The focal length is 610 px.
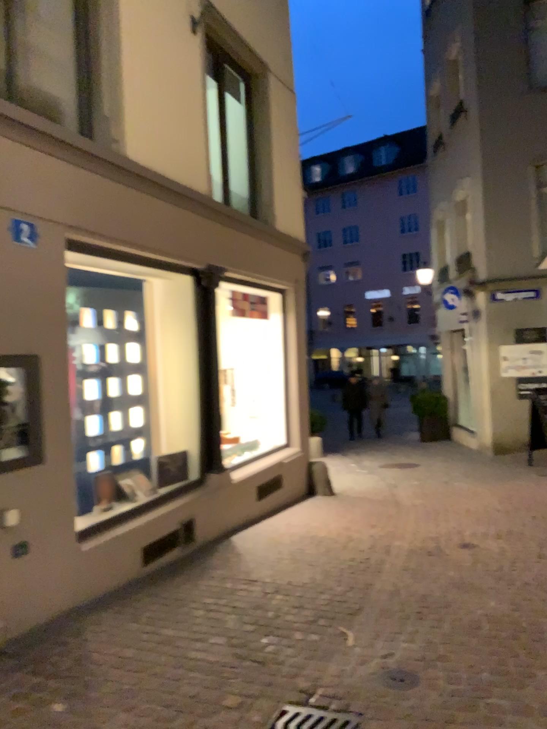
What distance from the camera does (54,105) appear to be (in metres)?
4.19

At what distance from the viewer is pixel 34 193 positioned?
3.59m

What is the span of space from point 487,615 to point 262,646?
138cm

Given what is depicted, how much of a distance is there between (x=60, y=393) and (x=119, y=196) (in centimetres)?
154

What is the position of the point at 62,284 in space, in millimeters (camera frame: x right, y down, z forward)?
(-1313, -450, 3811)

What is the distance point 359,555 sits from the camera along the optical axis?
16.4 ft

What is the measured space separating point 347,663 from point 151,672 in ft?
3.24

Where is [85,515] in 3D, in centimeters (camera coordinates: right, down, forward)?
(-142, 121, 462)

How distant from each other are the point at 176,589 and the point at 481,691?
7.09 ft

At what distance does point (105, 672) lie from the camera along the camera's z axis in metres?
3.02

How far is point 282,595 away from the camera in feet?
13.4

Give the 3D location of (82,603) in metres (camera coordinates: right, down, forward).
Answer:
(-1.21, 1.58, 3.90)

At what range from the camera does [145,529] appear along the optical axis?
463cm

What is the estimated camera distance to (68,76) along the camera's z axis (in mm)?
4312

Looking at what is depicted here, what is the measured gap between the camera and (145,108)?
4727 millimetres

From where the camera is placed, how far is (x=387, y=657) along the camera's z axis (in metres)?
3.13

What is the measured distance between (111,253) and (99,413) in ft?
4.29
